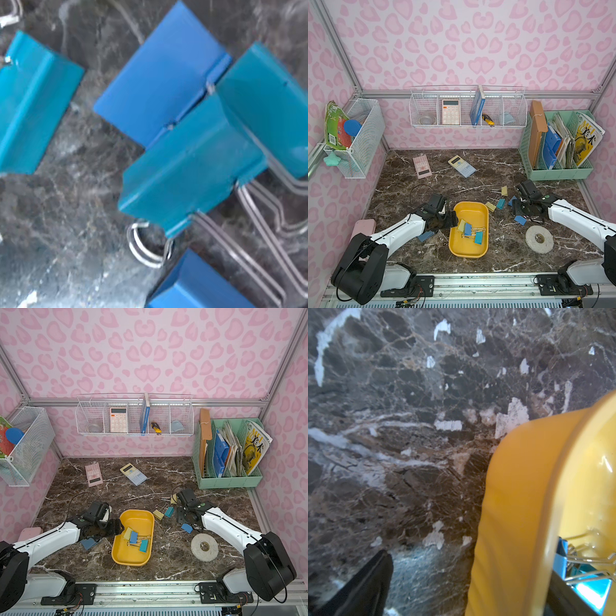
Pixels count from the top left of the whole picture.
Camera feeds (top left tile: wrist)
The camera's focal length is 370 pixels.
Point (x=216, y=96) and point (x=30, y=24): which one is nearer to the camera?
Point (x=216, y=96) is nearer the lens.
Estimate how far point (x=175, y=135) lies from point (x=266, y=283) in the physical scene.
The distance is about 76 mm.
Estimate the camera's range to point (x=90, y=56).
It's 166 mm away.
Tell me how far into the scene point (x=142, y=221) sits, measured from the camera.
167 mm.
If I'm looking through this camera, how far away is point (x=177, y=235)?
Close to 166 mm.
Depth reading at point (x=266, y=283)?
162 mm.
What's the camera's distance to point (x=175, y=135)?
I'd say 138 mm.
